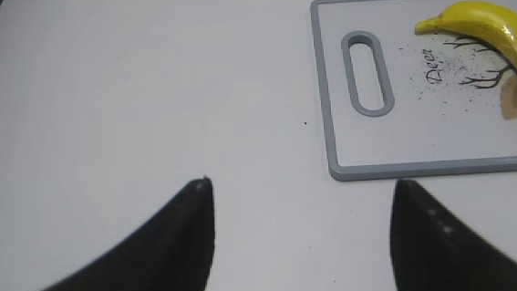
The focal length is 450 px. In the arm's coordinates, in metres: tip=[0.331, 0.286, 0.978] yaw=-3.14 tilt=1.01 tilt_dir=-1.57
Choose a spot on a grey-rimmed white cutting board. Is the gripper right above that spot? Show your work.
Grey-rimmed white cutting board: at (452, 114)
Where the gripper would land: below the image
Error right in the image ≈ 0.138 m
Error up in the image ≈ 0.182 m
Image right, in the arm's axes = (cos(yaw), sin(yaw)) = (cos(-3.14), sin(-3.14)) = (-1.000, -0.002)
Image up, in the arm's axes = (-sin(yaw), cos(yaw)) = (0.002, -1.000)
Move = error right · image right + error up · image up = 0.138 · (-1.000, -0.002) + 0.182 · (0.002, -1.000) = (-0.138, -0.182) m
New position = tip + move = (0.331, 0.286) + (-0.138, -0.182) = (0.193, 0.104) m
Length of the move = √((-0.138)² + (-0.182)²) = 0.228 m
Lined up (within 0.02 m)? 0.228 ≥ 0.02, so no
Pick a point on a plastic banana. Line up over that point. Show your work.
Plastic banana: at (491, 23)
Where the gripper would land: below the image
Error right in the image ≈ 0.185 m
Error up in the image ≈ 0.271 m
Image right, in the arm's axes = (cos(yaw), sin(yaw)) = (cos(-3.14), sin(-3.14)) = (-1.000, -0.002)
Image up, in the arm's axes = (-sin(yaw), cos(yaw)) = (0.002, -1.000)
Move = error right · image right + error up · image up = 0.185 · (-1.000, -0.002) + 0.271 · (0.002, -1.000) = (-0.184, -0.271) m
New position = tip + move = (0.331, 0.286) + (-0.184, -0.271) = (0.147, 0.015) m
Length of the move = √((-0.184)² + (-0.271)²) = 0.328 m
Lined up before the move (within 0.02 m)? 0.328 ≥ 0.02, so no
